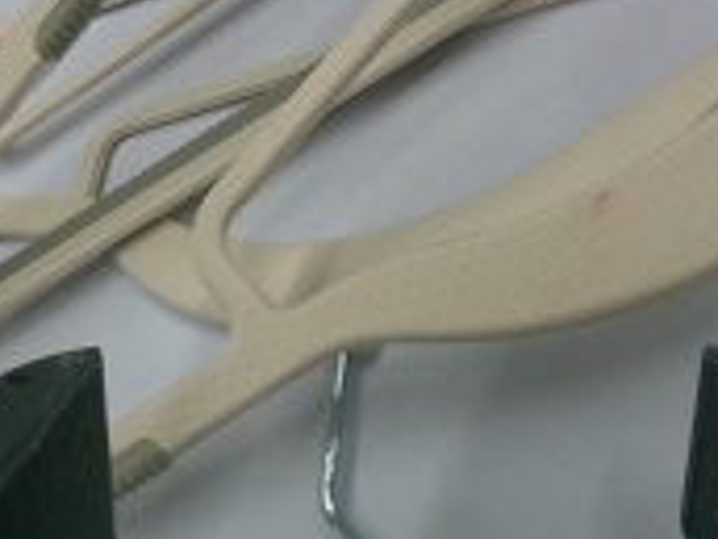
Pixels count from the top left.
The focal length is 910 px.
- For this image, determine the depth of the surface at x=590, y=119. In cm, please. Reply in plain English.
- The distance between the lens and the surface at x=590, y=119 is 16.2 cm.
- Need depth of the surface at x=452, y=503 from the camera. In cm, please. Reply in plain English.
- From the viewpoint of this photo, the surface at x=452, y=503 is 13.5 cm away.
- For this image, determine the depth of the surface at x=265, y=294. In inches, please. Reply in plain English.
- The surface at x=265, y=294 has a depth from the camera of 6.6 in.
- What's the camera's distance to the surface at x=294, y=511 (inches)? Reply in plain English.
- The distance from the camera to the surface at x=294, y=511 is 5.8 in.
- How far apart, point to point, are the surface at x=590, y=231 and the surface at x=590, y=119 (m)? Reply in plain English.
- The vector from the surface at x=590, y=231 to the surface at x=590, y=119 has a length of 0.046 m.
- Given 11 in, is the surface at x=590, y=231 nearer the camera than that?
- Yep
